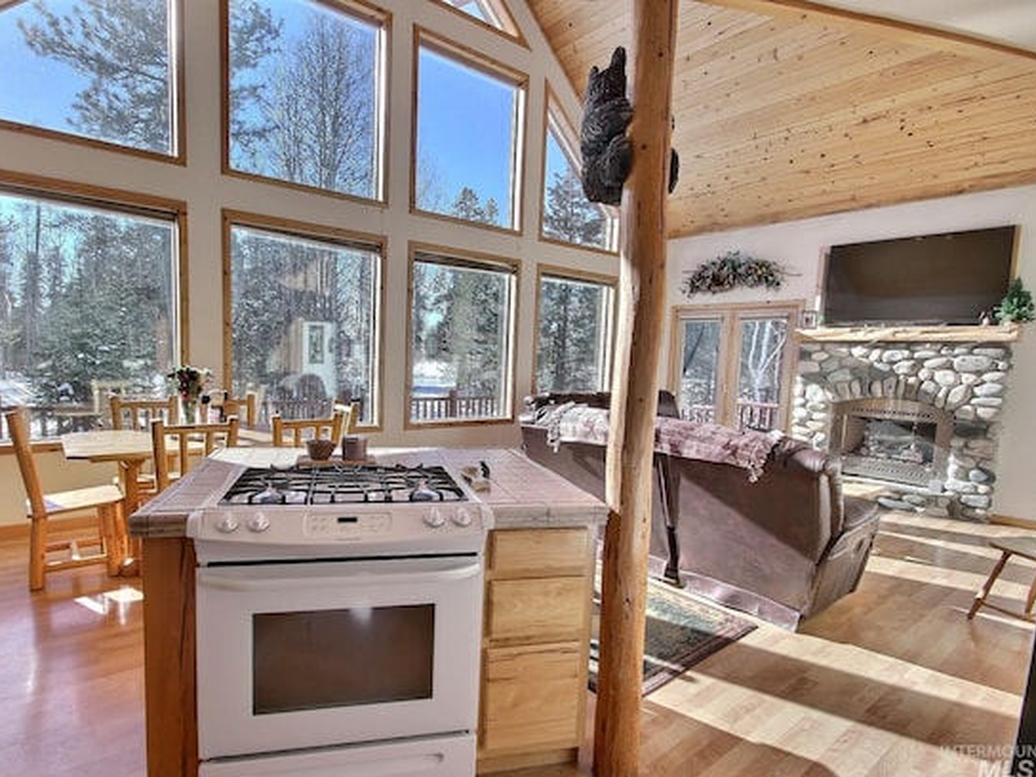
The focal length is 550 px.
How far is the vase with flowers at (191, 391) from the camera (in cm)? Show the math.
Edges: (188, 365), (188, 424)
Actual size ≈ 35.9 cm
Size in pixels = 424 - 365 = 59 px
Depth = focal length × actual size / size in pixels = 550 × 35.9 / 59 = 334.7 cm
